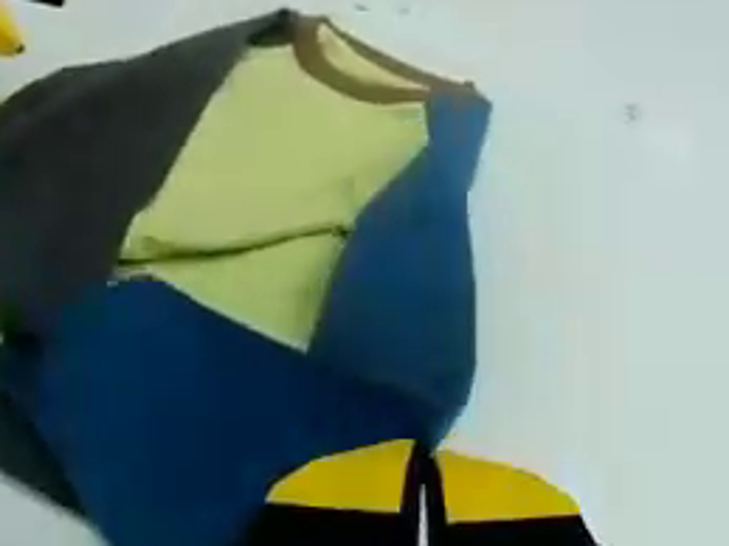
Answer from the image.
Prompt: What depth would a depth sensor at the camera report for the garment at (223, 175) (mm)? Format: JSON
Response: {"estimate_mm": 305}

Prompt: What depth would a depth sensor at the camera report for the spot at (536, 426) (mm)? Format: JSON
Response: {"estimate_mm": 233}

Prompt: What depth would a depth sensor at the camera report for the spot at (296, 122) (mm)? Format: JSON
Response: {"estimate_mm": 338}

Prompt: What depth would a depth sensor at the camera report for the spot at (173, 7) (mm)? Format: JSON
Response: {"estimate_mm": 432}

Prompt: What depth would a depth sensor at the camera report for the spot at (603, 94) (mm)? Format: JSON
Response: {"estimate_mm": 395}

Prompt: What depth would a depth sensor at the camera report for the spot at (564, 364) (mm)? Format: JSON
Response: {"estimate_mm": 252}

Prompt: How far does the spot at (91, 77) lie from the point of view of this shot (mm)? Format: JSON
Response: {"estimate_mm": 331}

